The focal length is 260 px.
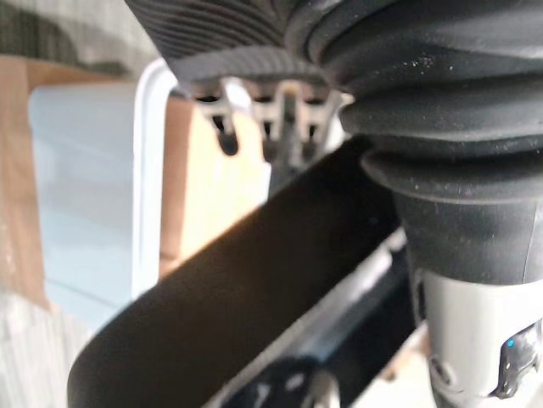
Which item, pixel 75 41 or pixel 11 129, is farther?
pixel 75 41

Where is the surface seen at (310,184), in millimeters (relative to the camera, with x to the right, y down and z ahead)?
(13, -11, 109)

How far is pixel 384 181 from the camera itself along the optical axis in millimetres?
71

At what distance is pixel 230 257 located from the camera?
0.10 metres

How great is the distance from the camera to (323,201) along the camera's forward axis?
11.1cm

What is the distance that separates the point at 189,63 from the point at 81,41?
2.679ft

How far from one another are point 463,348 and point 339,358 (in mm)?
111

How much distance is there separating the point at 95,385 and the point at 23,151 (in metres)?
0.57

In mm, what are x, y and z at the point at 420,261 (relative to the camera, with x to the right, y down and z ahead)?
(40, 14, 74)

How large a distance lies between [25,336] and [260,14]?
1.03 meters

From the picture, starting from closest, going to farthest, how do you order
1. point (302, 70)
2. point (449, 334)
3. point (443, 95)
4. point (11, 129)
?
point (443, 95), point (449, 334), point (302, 70), point (11, 129)

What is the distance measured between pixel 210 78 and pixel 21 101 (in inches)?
21.35

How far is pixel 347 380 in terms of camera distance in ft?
0.56

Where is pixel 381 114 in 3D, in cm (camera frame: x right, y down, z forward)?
(2.4, -2.2, 6.0)

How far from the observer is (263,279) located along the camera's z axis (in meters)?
0.10

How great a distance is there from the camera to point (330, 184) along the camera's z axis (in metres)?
0.11

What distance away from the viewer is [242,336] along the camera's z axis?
3.60 inches

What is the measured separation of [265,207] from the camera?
104 millimetres

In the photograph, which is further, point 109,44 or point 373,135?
point 109,44

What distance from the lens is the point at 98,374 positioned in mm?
79

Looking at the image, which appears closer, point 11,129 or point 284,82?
point 284,82

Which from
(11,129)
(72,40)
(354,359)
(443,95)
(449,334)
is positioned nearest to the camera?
(443,95)
